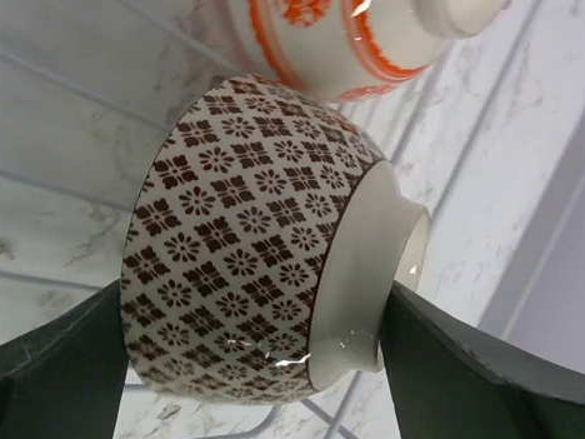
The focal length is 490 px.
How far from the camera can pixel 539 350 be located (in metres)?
0.528

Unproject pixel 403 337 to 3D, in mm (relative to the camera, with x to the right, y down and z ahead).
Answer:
(27, 29, 122)

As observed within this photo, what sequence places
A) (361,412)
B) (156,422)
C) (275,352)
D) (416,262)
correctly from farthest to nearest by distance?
(361,412), (156,422), (416,262), (275,352)

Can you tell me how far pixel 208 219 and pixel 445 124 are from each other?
0.254 meters

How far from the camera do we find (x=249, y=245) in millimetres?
110

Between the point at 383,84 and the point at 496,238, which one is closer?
the point at 383,84

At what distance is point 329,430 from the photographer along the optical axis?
1.201ft

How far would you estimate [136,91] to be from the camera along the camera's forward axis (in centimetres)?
17.7

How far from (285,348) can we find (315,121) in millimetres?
59

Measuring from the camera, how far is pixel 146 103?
18.1cm

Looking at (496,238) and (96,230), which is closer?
(96,230)

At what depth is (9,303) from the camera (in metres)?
0.171

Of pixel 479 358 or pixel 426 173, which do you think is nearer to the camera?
pixel 479 358

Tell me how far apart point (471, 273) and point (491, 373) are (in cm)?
38.2

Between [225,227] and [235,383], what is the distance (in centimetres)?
4.1

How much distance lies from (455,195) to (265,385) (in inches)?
11.21

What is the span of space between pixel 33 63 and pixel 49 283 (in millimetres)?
80

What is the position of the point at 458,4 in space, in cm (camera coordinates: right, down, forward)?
(5.3, -6.8, 15.8)

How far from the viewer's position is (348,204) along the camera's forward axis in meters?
0.117

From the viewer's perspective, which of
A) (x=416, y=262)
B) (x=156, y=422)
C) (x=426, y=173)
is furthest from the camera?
(x=426, y=173)

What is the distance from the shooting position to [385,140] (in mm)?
289

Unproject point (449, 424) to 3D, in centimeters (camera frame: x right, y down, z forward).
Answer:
(2.9, 3.9, 9.3)

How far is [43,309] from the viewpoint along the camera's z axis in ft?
0.594
